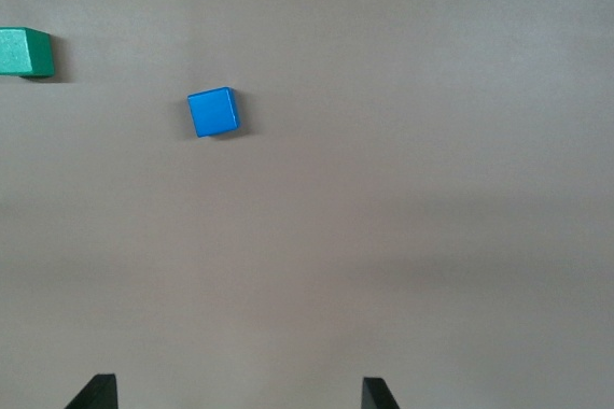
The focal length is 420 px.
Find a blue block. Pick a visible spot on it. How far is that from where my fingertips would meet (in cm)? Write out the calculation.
Where the fingertips would meet: at (244, 386), depth ≈ 16.4 cm
Blue block: at (212, 107), depth ≈ 49.0 cm
Ahead = object depth − fingertip depth = 49.0 − 16.4 = 32.6 cm
Right of the fingertips ≈ -5.9 cm
Down from the fingertips ≈ -21.1 cm
Distance = √(ahead² + right² + down²) = √(32.6² + (-5.9)² + (-21.1)²) = 39.3 cm
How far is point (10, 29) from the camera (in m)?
0.46
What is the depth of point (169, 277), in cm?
60.8
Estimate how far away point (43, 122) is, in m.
0.55
